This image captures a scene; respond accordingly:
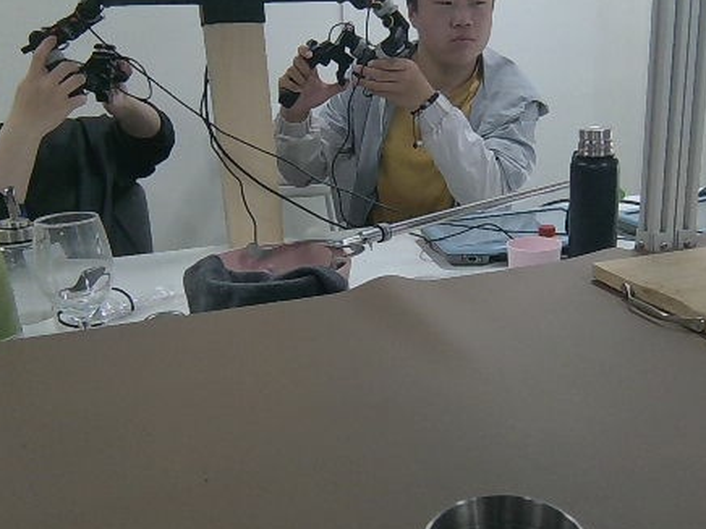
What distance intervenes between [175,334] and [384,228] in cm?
40.8

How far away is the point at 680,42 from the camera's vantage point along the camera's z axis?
78.6 cm

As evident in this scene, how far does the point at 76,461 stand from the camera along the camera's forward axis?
0.503 metres

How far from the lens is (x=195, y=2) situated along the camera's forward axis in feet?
4.118

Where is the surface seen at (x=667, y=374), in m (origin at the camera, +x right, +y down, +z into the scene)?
(0.242, 0.085, 0.560)

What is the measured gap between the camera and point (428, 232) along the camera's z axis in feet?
4.414

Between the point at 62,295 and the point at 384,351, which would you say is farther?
the point at 62,295

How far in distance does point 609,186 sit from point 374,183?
29.80 inches

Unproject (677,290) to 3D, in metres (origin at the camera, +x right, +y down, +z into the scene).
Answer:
(0.305, 0.024, 0.687)

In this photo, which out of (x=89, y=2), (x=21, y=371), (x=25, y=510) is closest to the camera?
(x=25, y=510)

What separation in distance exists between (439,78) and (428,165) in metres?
0.188

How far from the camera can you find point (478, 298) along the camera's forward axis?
75.4 centimetres

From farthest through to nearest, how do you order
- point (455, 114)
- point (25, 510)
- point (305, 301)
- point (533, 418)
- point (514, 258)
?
1. point (455, 114)
2. point (514, 258)
3. point (305, 301)
4. point (533, 418)
5. point (25, 510)

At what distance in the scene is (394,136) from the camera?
1.668 meters

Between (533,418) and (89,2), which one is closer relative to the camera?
(533,418)

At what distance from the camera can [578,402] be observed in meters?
0.529

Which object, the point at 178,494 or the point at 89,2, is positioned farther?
the point at 89,2

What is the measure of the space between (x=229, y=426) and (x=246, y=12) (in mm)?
921

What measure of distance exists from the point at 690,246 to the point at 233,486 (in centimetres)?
63.6

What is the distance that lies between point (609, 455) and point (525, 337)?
19.9cm

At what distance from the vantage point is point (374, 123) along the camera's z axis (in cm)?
167.3

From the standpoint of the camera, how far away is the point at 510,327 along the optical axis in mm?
672

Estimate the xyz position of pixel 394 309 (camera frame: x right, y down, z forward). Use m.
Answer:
(0.041, 0.045, 0.737)
